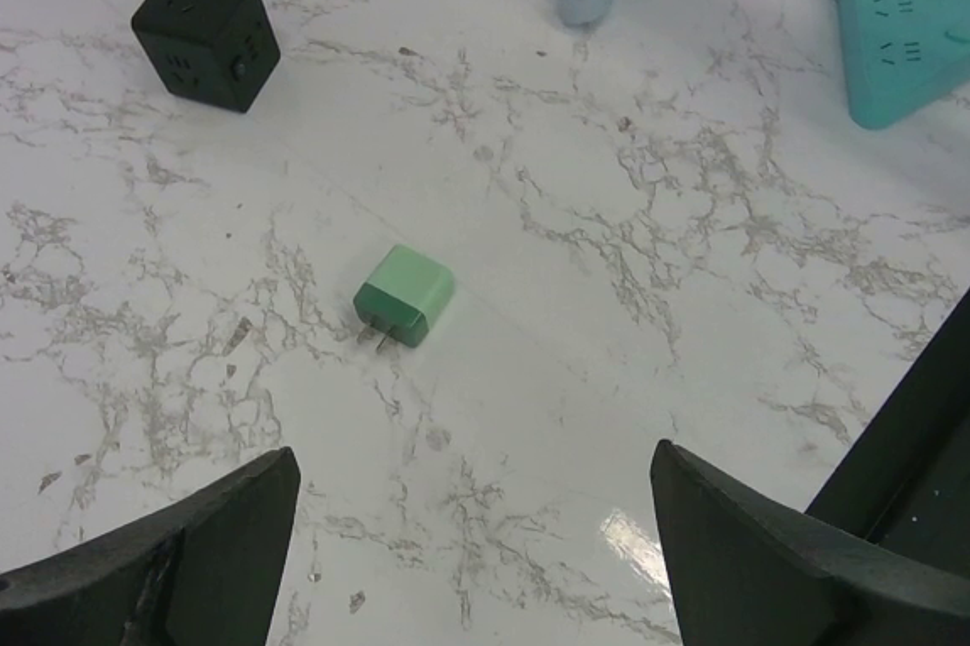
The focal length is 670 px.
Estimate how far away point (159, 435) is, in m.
0.36
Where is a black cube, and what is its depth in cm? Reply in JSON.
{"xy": [207, 38], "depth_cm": 39.7}
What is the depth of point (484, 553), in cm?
33.8
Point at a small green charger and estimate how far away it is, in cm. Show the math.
Location: (404, 295)
Edges: (382, 332), (426, 258)
Apparent size = sqrt((426 - 382)^2 + (332 - 258)^2) = 86 px
Physical size: about 4.8 cm
Depth = focal length * physical size / apparent size = 670 * 4.8 / 86 = 37.4 cm
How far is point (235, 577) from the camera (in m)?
0.11
